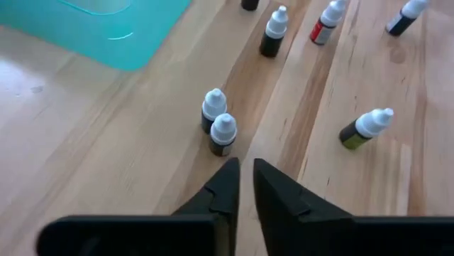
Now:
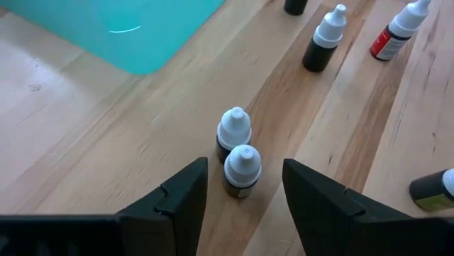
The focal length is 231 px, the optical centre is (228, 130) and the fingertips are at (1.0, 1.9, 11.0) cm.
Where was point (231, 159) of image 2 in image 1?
[216, 124]
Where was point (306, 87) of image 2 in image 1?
[264, 69]
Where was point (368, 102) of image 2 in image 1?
[310, 77]
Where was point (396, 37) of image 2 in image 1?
[326, 26]
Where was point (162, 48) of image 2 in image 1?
[147, 47]
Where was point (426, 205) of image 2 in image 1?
[349, 144]
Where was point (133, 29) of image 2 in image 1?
[127, 35]
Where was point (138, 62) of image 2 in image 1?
[129, 61]
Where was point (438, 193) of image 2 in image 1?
[353, 134]
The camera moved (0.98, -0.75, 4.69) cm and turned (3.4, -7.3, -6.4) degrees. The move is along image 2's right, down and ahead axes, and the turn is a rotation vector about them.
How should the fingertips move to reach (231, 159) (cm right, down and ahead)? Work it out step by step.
Same point in image 1: (216, 124)
Lens distortion: small
Without the rotation = (216, 124) rotated by (-3.4, 7.3, 6.4) degrees = (245, 138)
Disparity in y = 138 − 159 = -21 px
Pixels from centre = 138 − 130 = 8 px
Depth = (focal length × move down − pixels from centre × move ahead) / disparity = (231 × (-0.75) − 8 × 4.69) / (-21) = (-173.25 − 37.52) / (-21) = -210.77 / (-21) = 10.0 cm
Right of the camera = (x − centre x) × depth / focal length = (231 − 228) × 10.0 / 231 = 0.1 cm
Down from the camera = (y − centre y) × depth / focal length = (159 − 130) × 10.0 / 231 = 1.3 cm
Offset = (right, down, depth) − fingertips = (0.1, 1.3, 10.0) − (1.0, 1.9, 11.0) = (-0.9, -0.6, -1.0) cm
Would closing now pinch that exact spot? yes
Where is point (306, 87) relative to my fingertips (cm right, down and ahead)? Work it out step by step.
Same point in image 1: (264, 69)
Lens distortion: small
Without the rotation = (264, 69) rotated by (-3.4, 7.3, 6.4) degrees = (300, 88)
Disparity in x = 300 − 306 = -6 px, too small to triangulate
Estimated depth ≈ 17.4 cm
Right of the camera = (x − centre x) × depth / focal length = (306 − 228) × 17.4 / 231 = 5.9 cm
Down from the camera = (y − centre y) × depth / focal length = (87 − 130) × 17.4 / 231 = -3.2 cm
Offset = (right, down, depth) − fingertips = (5.9, -3.2, 17.4) − (1.0, 1.9, 11.0) = (4.9, -5.1, 6.4) cm
Would closing now pinch that exact spot? no
